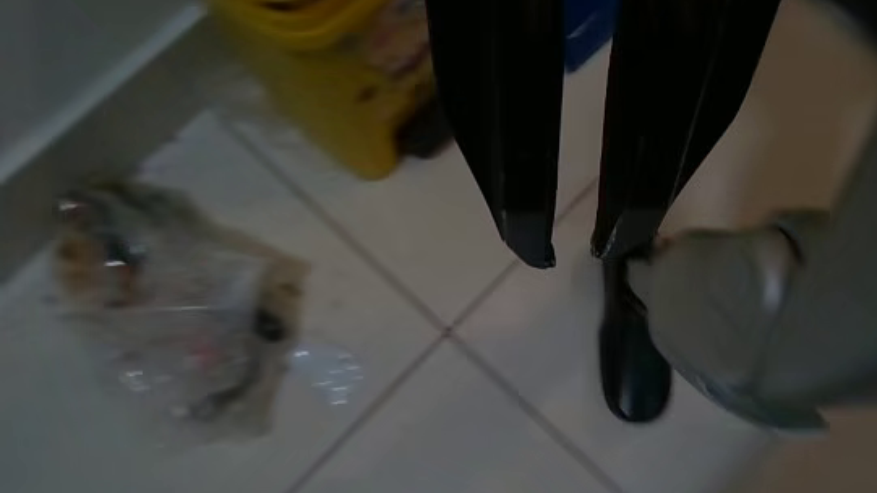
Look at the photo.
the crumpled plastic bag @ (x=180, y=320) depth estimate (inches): 20.5
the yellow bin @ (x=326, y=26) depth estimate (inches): 15.5
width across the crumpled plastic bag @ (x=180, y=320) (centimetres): 21.6
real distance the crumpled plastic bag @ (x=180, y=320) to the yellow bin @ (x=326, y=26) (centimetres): 27.1
